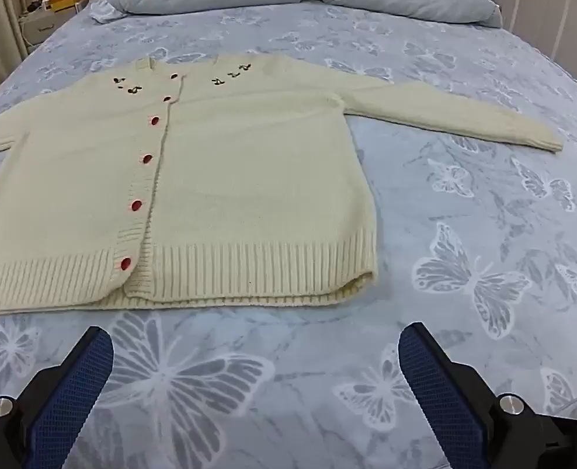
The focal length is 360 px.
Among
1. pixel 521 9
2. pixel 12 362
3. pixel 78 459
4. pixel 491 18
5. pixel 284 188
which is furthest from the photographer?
pixel 521 9

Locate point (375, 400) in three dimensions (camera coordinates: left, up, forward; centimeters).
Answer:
(-7.0, -12.8, 25.7)

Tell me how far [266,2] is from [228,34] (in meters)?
0.316

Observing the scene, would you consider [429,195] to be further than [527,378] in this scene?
Yes

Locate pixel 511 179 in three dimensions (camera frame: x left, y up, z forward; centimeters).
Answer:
(-31.7, 7.6, 44.0)

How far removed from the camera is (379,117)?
1.663ft

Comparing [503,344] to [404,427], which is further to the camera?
[503,344]

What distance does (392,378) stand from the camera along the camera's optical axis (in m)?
0.268

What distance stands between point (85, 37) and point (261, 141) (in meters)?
0.819

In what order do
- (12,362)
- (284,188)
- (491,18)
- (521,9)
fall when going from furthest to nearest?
1. (521,9)
2. (491,18)
3. (284,188)
4. (12,362)

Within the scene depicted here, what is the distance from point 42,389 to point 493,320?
34.8 centimetres

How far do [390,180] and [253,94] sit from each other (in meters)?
0.242

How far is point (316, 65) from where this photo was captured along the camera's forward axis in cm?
60.2

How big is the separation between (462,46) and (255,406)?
3.308 ft

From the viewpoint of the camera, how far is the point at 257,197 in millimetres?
379

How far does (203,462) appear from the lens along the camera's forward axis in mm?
220

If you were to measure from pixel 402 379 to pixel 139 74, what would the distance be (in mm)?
654

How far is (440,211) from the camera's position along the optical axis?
1.286ft

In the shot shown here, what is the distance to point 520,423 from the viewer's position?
0.191 ft

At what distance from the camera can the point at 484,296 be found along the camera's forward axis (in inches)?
12.50

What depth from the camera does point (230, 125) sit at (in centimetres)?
46.2

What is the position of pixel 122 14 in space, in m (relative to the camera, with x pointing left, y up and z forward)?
(0.519, 0.715, 0.929)
